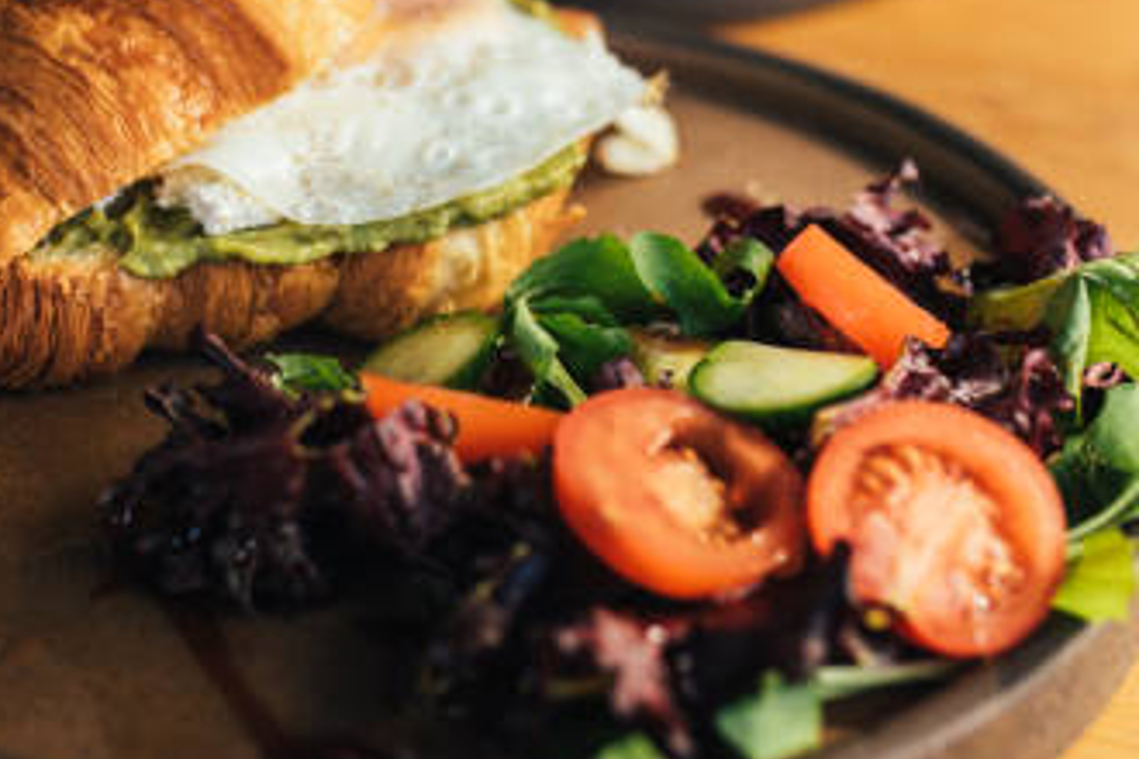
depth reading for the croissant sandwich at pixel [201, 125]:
55.2 cm
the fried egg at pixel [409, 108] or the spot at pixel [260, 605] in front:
the spot at pixel [260, 605]
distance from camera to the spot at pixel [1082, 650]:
48.1 cm
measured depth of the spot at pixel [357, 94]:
57.9 cm
